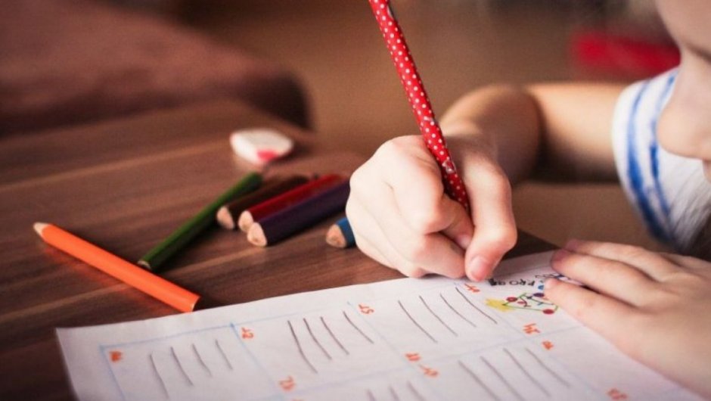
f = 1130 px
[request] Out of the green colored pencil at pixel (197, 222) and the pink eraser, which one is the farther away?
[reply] pink eraser
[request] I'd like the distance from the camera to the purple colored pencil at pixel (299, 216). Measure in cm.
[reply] 54
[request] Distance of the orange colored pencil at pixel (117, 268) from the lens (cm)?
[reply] 50
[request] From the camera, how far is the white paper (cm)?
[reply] 45
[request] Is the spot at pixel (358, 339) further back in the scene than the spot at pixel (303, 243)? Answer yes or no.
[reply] no
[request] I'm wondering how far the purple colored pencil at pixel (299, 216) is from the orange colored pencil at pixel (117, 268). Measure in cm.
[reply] 9
